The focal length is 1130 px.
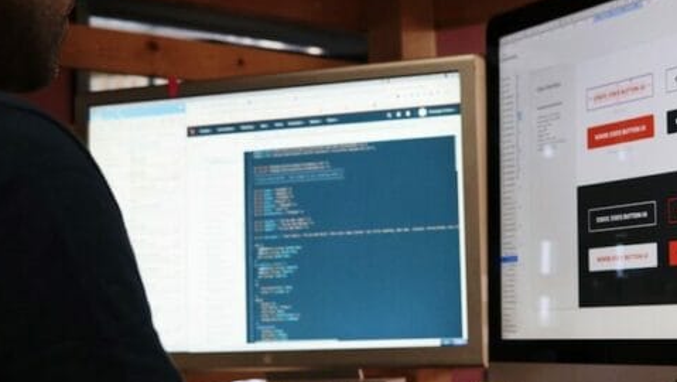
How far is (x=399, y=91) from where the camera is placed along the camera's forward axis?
5.48 ft

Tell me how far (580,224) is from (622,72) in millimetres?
190

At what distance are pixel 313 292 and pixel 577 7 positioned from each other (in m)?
0.60

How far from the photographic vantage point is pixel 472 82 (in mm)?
1621

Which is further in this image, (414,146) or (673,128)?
(414,146)

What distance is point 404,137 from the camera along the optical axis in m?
1.67

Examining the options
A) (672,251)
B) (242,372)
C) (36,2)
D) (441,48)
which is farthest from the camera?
(441,48)

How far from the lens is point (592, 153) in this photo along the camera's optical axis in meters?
1.34

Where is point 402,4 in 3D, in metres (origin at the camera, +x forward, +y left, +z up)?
(2.62, -0.15, 0.43)

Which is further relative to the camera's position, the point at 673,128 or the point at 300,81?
the point at 300,81

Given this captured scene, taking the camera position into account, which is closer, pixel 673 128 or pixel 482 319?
pixel 673 128

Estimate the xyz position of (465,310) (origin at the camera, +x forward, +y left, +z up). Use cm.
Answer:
(160, -18, -17)

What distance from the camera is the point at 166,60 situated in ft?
8.28

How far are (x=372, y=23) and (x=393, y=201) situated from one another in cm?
110

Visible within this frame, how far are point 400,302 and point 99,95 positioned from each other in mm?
624

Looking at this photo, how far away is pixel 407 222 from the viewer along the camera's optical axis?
1661 millimetres

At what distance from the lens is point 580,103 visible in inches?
53.6

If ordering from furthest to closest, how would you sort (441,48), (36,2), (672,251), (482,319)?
(441,48), (482,319), (672,251), (36,2)

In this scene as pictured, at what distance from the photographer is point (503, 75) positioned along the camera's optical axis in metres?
1.49

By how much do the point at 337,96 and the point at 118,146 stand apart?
40cm

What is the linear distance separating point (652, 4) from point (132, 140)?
0.92 metres

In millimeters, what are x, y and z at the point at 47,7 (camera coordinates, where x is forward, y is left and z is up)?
(856, 212, 134)

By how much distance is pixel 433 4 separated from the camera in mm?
2714
